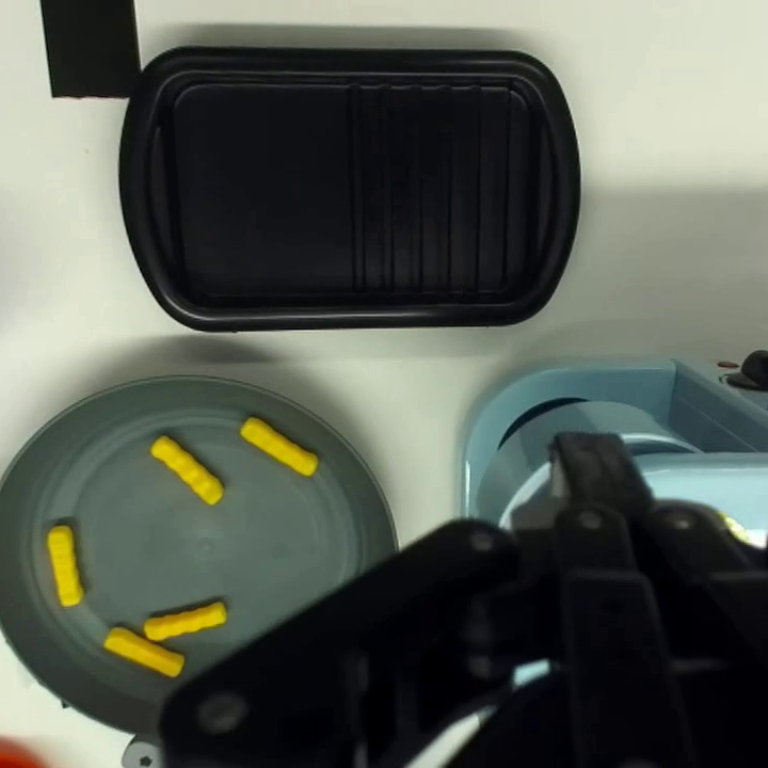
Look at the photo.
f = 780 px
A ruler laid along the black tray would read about 262 mm.
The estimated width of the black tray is 155 mm.
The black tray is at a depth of 462 mm.
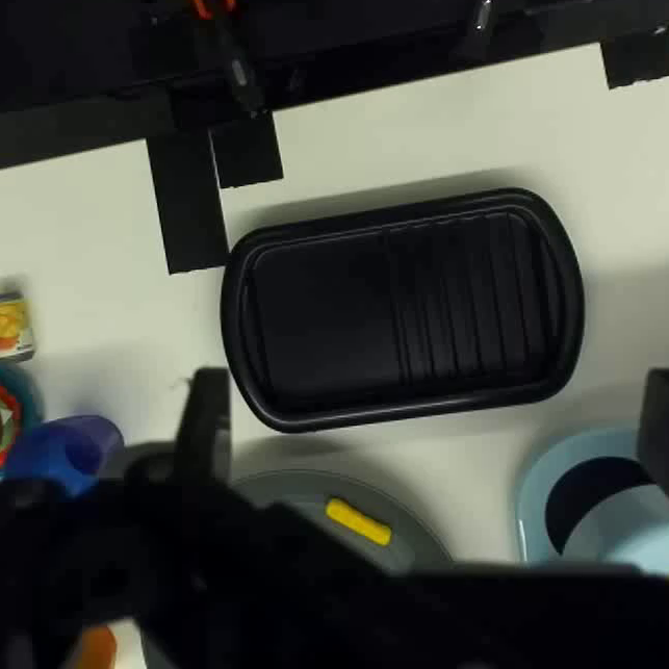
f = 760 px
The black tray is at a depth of 572 mm.
